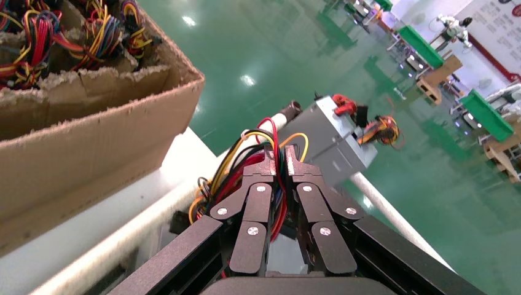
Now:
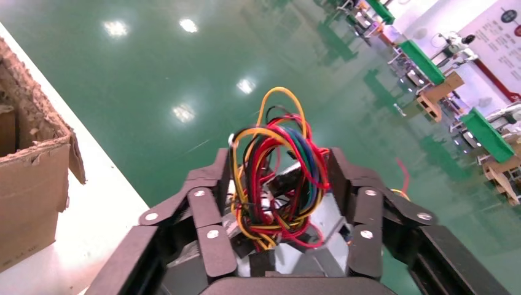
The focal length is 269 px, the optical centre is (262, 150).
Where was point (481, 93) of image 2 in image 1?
[480, 74]
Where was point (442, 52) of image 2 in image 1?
[440, 36]
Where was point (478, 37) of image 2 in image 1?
[476, 19]
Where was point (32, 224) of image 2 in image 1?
[168, 140]
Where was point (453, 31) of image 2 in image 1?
[451, 14]
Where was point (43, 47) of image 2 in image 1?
hidden
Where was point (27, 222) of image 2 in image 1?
[168, 138]
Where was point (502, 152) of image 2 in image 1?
[502, 132]
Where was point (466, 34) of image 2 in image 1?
[464, 17]
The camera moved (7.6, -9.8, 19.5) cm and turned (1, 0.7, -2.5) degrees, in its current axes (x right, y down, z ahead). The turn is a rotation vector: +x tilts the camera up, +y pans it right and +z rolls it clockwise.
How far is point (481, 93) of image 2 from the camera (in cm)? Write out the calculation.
Same point in image 1: (480, 74)
Lens distortion: small
Without the rotation = (480, 74) rotated by (-1, -0.7, 2.5) degrees = (477, 89)
Parallax in x = 477 - 481 = -4 px, too small to triangulate
Depth by eye ≈ 478.6 cm
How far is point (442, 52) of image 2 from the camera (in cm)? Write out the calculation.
Same point in image 1: (440, 36)
Lens distortion: small
Without the rotation = (440, 36) rotated by (-1, -0.7, 2.5) degrees = (439, 50)
Parallax in x = 439 - 442 = -3 px, too small to triangulate
Depth by eye ≈ 471.1 cm
